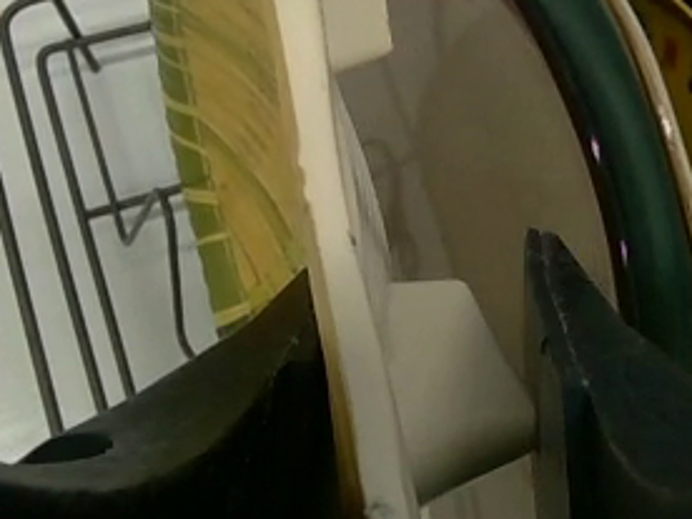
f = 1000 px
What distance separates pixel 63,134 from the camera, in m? About 0.372 m.
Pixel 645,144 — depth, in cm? About 18.9 cm.
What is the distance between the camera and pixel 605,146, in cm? About 18.9 cm.
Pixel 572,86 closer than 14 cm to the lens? No.
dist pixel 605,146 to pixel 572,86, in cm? About 1.4 cm.
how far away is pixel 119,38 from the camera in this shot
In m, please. About 0.381 m.
